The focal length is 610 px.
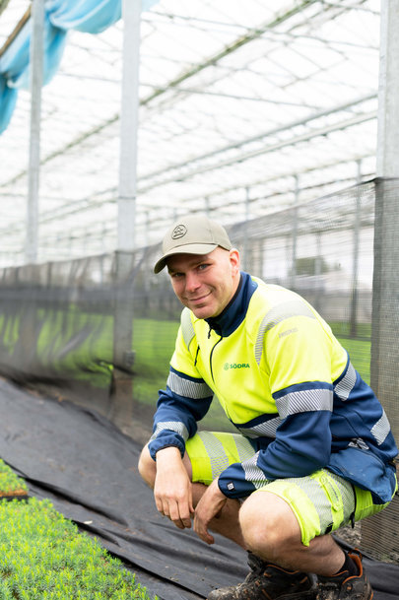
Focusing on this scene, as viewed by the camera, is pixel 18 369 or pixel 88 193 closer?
pixel 18 369

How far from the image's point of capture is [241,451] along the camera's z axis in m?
2.39

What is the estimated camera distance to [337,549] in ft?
6.67

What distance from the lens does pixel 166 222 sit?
26.9 meters

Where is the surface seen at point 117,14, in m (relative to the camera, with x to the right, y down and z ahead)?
(-1.01, -3.54, 7.57)

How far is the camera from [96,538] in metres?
2.83

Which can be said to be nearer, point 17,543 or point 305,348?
point 305,348

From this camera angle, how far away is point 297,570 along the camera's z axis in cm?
217

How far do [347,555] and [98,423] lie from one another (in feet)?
10.8

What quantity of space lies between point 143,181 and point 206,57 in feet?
39.1

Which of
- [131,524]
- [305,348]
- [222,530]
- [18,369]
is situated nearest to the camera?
[305,348]

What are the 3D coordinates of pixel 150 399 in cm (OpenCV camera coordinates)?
(-37, 74, 454)

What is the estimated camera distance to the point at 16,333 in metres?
7.46

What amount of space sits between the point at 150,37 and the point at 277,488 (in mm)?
12650

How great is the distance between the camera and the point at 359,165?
1267cm

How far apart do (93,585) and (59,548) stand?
0.36 m

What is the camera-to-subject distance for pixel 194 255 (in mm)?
2123

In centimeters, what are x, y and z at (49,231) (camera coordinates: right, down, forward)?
(-888, -409, 3625)

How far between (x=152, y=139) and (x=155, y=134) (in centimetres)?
64

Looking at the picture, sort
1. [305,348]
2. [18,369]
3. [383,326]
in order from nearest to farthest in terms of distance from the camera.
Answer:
[305,348] → [383,326] → [18,369]

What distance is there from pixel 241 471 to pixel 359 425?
16.6 inches

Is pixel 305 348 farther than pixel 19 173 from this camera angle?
No

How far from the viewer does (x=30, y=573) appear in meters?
2.34
